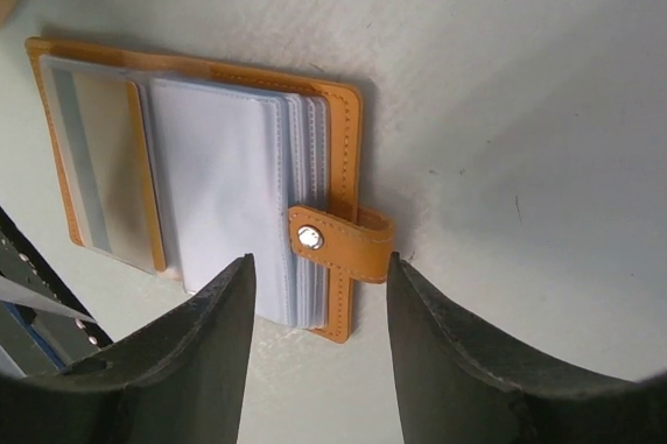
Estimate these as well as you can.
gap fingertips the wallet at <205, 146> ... 6.4 cm
